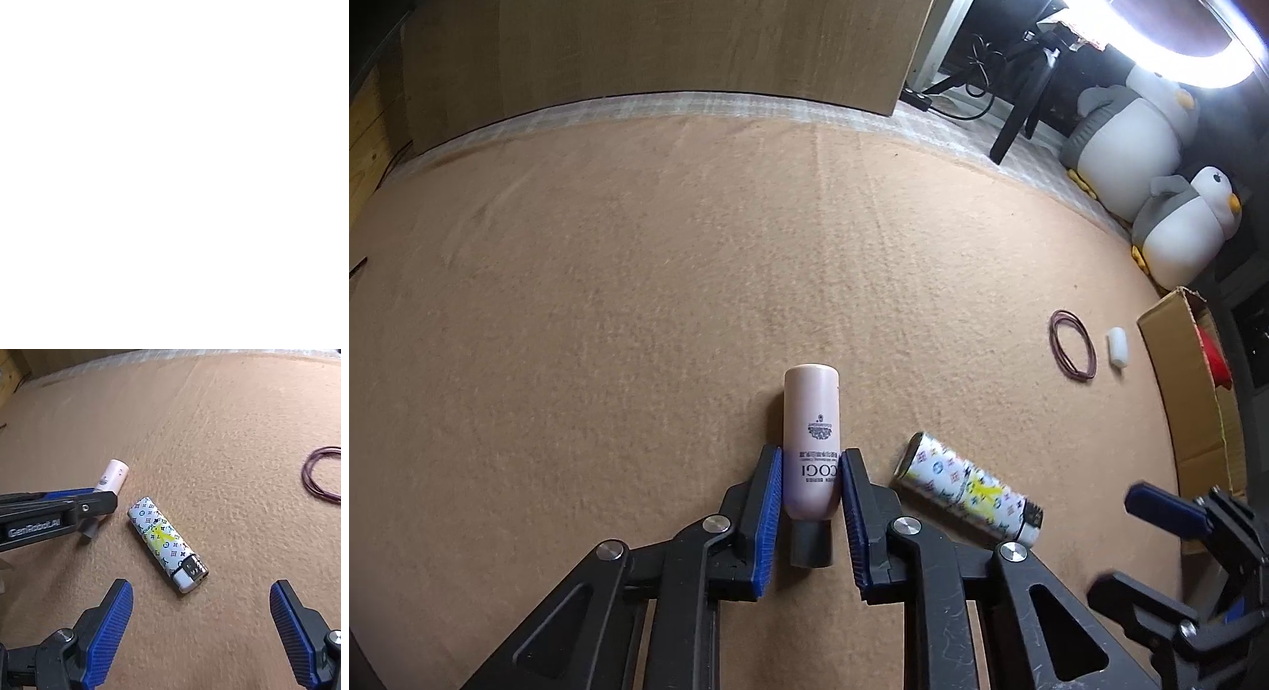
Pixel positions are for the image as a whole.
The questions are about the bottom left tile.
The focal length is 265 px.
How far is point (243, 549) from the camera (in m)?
0.175
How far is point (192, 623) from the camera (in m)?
0.161
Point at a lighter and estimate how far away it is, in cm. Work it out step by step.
Pixel: (167, 542)
Edges: (151, 555), (179, 535)
Size in pixels = √((179 - 151)² + (555 - 535)²) = 34 px
True size ≈ 2.4 cm
Depth = focal length · true size / size in pixels = 265 · 2.4 / 34 = 18.7 cm
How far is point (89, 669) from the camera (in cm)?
6.4
